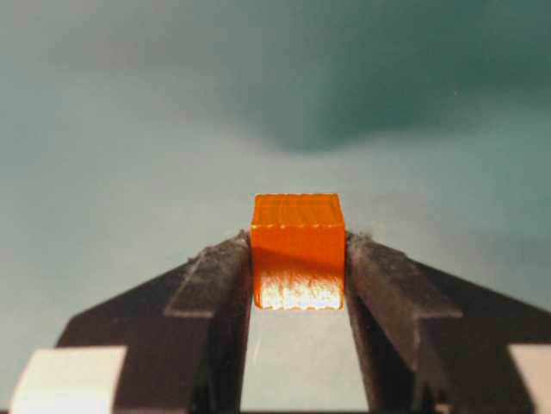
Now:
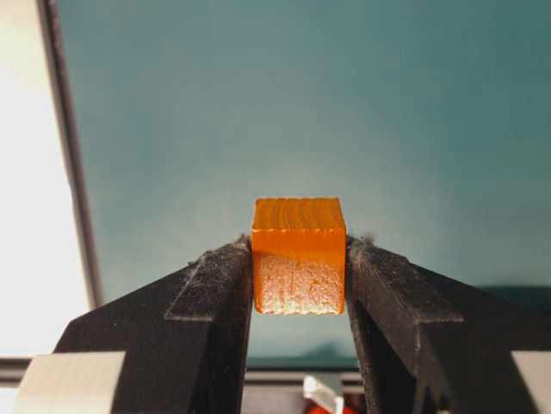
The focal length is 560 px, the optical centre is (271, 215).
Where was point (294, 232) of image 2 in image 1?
moved
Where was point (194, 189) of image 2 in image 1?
hidden
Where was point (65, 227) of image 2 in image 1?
out of view
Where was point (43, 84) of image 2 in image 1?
out of view
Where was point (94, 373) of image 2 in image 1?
on the gripper
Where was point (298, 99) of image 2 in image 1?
hidden
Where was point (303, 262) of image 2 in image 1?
moved
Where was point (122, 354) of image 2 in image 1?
on the gripper
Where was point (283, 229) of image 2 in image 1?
moved
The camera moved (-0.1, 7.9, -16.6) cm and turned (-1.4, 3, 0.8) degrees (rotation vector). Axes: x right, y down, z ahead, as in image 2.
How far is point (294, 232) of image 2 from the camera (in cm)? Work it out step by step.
Same point in image 1: it moved, so can't triangulate
Estimated depth ≈ 13.1 cm
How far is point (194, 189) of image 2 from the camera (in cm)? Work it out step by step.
Same point in image 1: hidden, so can't triangulate
Estimated depth ≈ 39.3 cm
